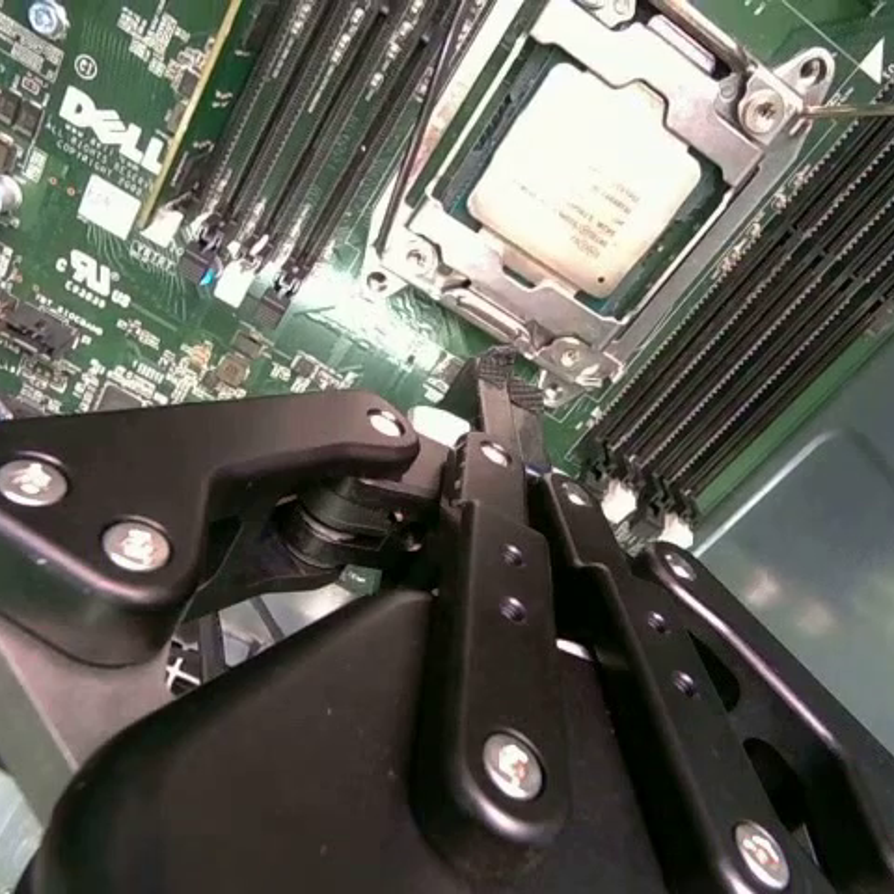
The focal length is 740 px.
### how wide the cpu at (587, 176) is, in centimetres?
4.2 centimetres or so.

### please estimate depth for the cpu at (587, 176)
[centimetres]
It's about 16.7 centimetres away.

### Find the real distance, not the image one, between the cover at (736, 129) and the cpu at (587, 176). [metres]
Roughly 0.034 metres in a straight line.

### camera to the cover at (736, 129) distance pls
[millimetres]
That's 163 millimetres.

